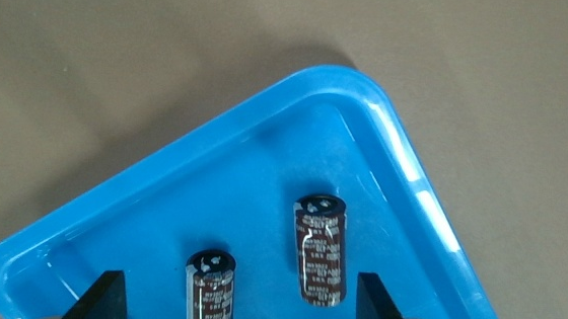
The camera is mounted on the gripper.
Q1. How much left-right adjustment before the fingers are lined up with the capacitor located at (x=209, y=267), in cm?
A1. Left by 2.4 cm.

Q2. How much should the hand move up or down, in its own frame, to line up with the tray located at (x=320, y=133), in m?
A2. Up by 0.063 m.

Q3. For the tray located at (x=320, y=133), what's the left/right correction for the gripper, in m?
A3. Right by 0.041 m.

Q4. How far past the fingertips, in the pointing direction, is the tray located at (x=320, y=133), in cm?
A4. 6.9 cm.

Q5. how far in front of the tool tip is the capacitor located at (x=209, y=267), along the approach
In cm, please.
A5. 7.0 cm.

